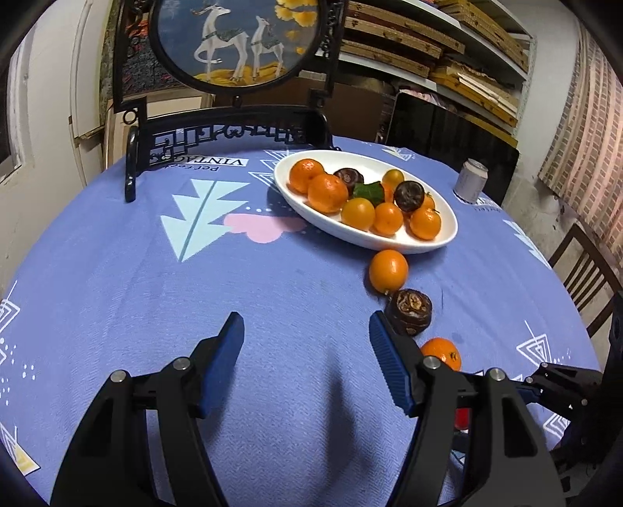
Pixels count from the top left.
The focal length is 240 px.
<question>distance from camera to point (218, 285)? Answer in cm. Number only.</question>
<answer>19</answer>
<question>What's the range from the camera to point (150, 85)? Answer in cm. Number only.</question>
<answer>83</answer>
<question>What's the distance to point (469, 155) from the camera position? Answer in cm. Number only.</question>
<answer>104</answer>
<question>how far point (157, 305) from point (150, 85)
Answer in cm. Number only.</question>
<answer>136</answer>
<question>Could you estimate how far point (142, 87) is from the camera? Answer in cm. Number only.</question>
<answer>82</answer>
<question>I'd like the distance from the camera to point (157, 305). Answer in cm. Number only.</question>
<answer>16</answer>
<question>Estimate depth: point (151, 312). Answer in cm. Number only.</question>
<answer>15</answer>
